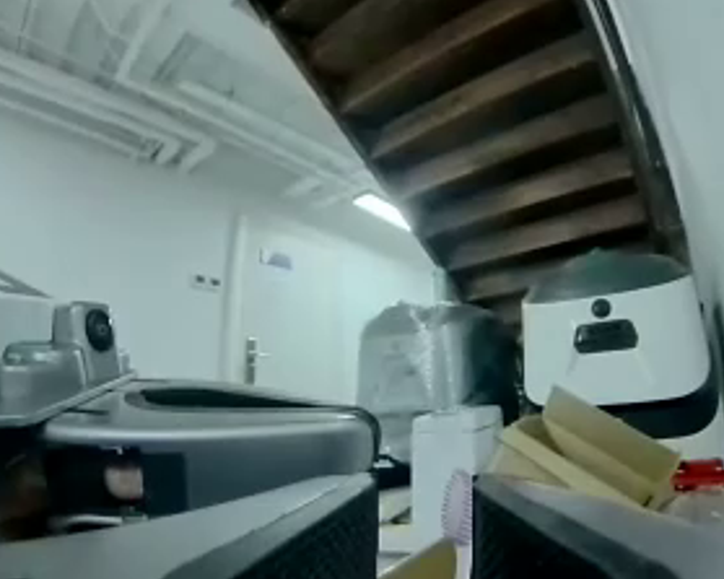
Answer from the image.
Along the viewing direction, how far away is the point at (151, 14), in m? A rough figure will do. Roughly 1.4 m from the viewpoint.
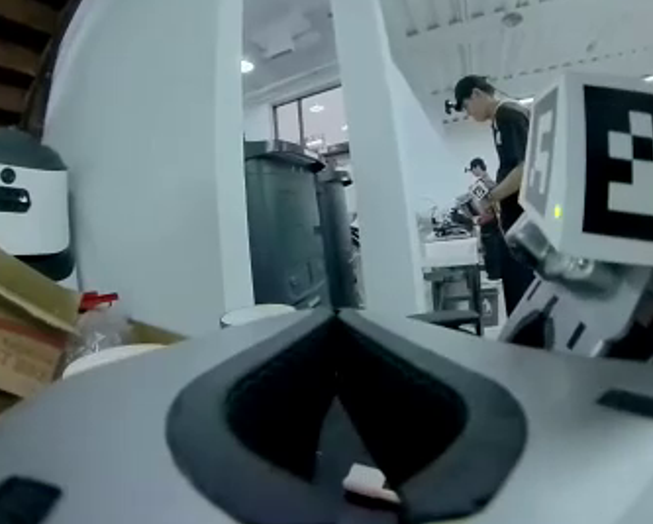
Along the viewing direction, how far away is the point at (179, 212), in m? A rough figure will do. Roughly 0.7 m from the viewpoint.
